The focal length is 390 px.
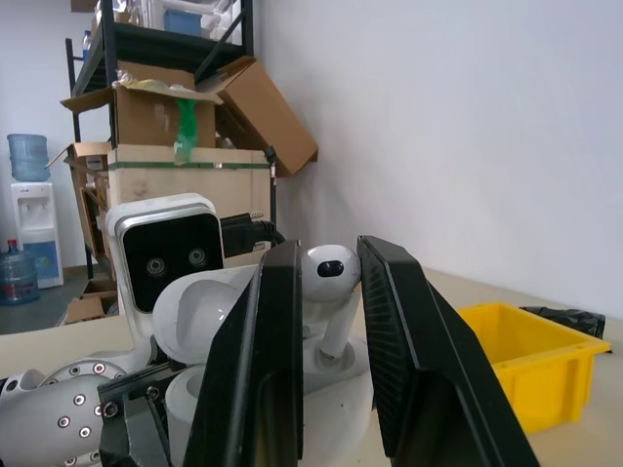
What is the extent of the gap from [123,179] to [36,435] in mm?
899

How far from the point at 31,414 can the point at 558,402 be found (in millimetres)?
404

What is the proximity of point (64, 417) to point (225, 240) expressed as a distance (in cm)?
12.1

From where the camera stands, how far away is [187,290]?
131mm

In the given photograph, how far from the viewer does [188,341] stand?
11.6 centimetres

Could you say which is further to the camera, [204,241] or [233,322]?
[204,241]

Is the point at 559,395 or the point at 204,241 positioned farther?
the point at 559,395

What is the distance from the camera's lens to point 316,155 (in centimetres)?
124.2

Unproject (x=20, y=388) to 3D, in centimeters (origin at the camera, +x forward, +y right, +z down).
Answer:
(19.9, -15.4, 8.2)

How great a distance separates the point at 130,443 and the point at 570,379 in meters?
0.377

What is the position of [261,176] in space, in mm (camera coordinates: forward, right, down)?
(1126, -148, -166)

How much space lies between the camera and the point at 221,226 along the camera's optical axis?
0.179 meters

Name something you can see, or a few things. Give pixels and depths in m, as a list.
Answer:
- earbud (326, 278): 0.093 m

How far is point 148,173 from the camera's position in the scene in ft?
3.267

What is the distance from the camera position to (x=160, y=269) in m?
0.165

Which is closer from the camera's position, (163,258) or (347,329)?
(347,329)

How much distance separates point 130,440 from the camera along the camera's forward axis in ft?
0.353

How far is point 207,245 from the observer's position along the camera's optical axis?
17.1 cm
